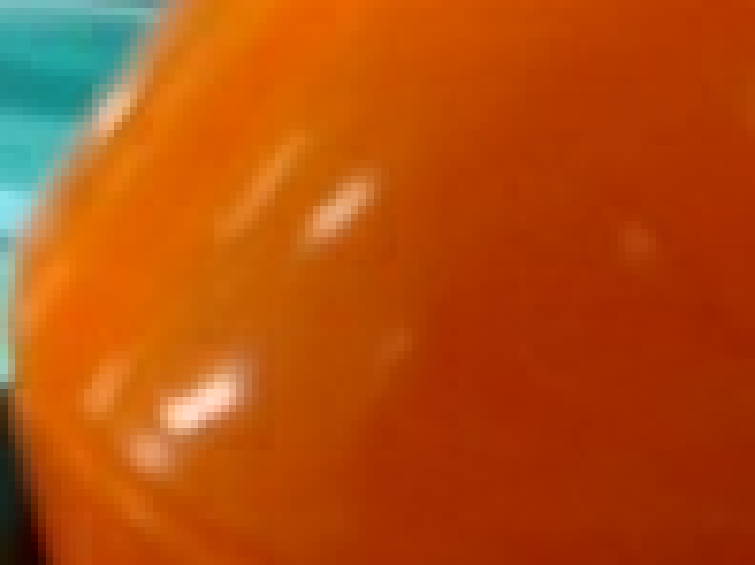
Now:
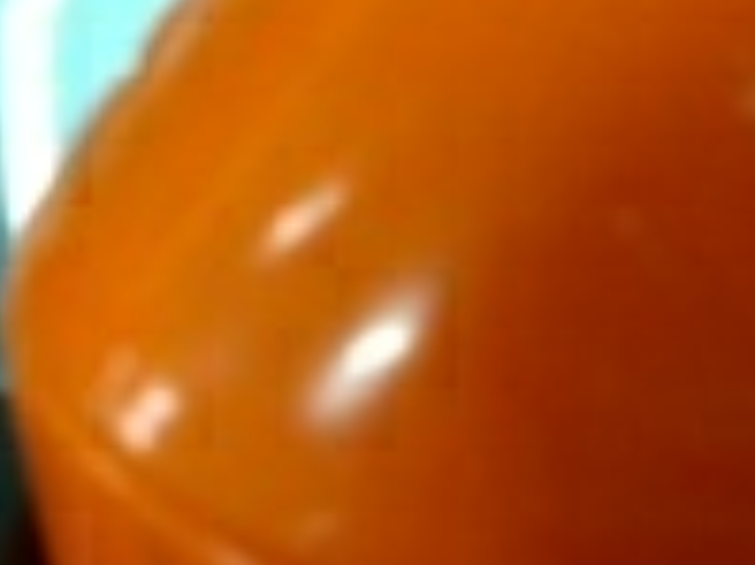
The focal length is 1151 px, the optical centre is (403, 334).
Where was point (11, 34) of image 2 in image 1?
out of view
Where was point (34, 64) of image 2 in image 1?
out of view
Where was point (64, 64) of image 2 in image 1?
out of view
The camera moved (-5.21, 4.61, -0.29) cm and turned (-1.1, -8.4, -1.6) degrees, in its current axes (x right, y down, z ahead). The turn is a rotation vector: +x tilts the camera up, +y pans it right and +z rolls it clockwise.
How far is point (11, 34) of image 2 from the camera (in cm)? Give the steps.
Match in image 1: out of view, so can't triangulate
Estimated depth ≈ 16.9 cm
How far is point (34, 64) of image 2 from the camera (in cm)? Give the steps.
Match in image 1: out of view, so can't triangulate
Estimated depth ≈ 16.9 cm
